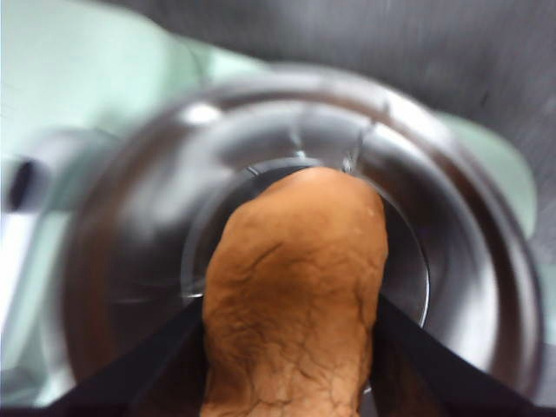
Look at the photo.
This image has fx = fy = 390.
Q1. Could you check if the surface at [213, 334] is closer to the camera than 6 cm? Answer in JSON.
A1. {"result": false}

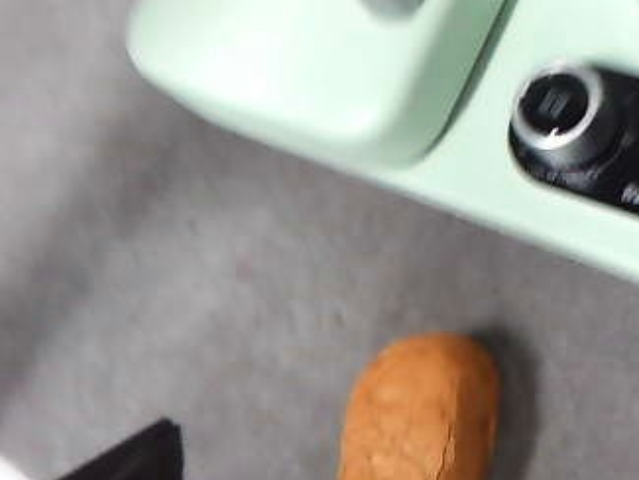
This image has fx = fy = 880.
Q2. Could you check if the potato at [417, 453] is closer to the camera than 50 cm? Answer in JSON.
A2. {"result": true}

